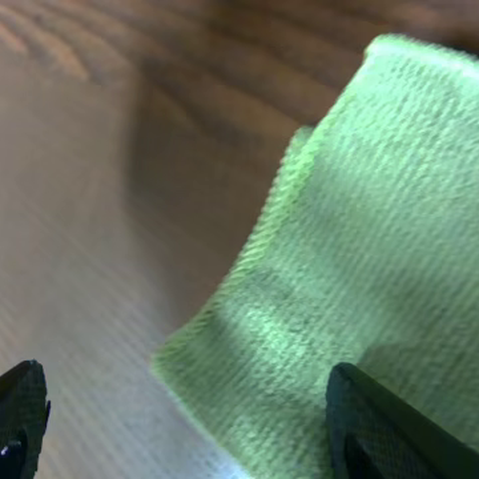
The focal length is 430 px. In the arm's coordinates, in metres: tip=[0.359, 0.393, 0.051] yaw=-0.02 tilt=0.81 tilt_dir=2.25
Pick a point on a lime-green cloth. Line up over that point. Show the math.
Lime-green cloth: pixel (421, 272)
Where the gripper would land: (236, 380)
Gap right in the picture ≈ 0.044 m
Gap up in the picture ≈ 0.028 m
Picture right, in the arm's axes = (cos(yaw), sin(yaw)) = (cos(-0.02), sin(-0.02)) = (1.000, -0.020)
Picture up, in the arm's axes = (-sin(yaw), cos(yaw)) = (0.020, 1.000)
Move = gap right × picture right + gap up × picture up = 0.044 × (1.000, -0.020) + 0.028 × (0.020, 1.000) = (0.045, 0.027) m
Target = tip + move = (0.359, 0.393) + (0.045, 0.027) = (0.404, 0.420) m
Length of the move = √(0.045² + 0.027²) = 0.052 m
Lined up to begin with (within 0.02 m)? 0.052 ≥ 0.02, so no
